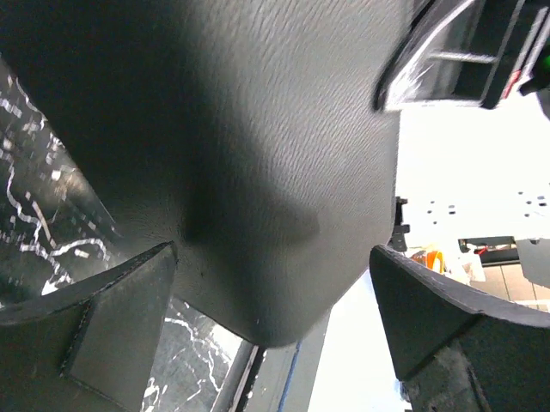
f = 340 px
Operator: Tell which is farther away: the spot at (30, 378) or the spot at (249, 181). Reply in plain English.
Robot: Given the spot at (30, 378) and the spot at (249, 181), the farther one from the lens is the spot at (249, 181).
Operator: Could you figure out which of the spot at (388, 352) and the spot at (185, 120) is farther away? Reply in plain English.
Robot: For the spot at (388, 352) versus the spot at (185, 120), the deeper object is the spot at (388, 352).
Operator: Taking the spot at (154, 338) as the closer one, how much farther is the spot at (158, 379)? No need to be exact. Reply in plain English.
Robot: Relative to the spot at (154, 338), the spot at (158, 379) is further back by 17cm.
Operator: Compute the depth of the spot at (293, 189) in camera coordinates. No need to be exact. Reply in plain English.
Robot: Looking through the camera, the spot at (293, 189) is about 13cm away.
